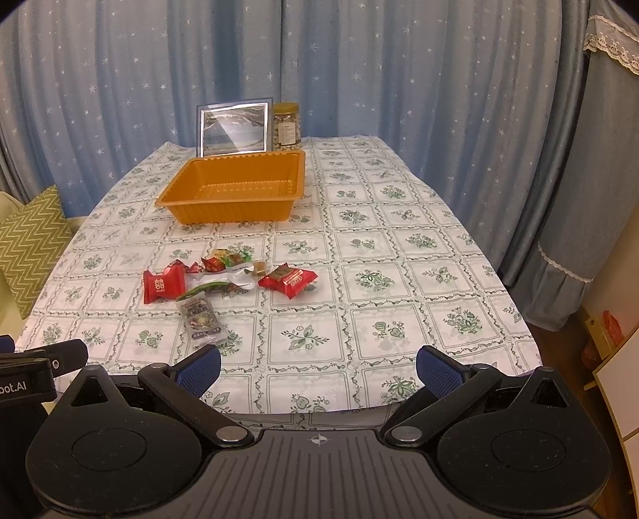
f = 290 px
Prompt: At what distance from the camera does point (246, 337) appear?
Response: The camera is 340 mm from point (246, 337).

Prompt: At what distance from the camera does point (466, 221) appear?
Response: The camera is 1351 mm from point (466, 221).

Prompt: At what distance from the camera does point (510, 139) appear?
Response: The camera is 1012 mm from point (510, 139).

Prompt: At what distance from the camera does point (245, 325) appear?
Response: The camera is 353 mm from point (245, 325).

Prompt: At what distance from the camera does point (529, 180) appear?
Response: The camera is 1051 mm from point (529, 180).

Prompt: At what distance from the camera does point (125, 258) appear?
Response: The camera is 454 mm from point (125, 258).

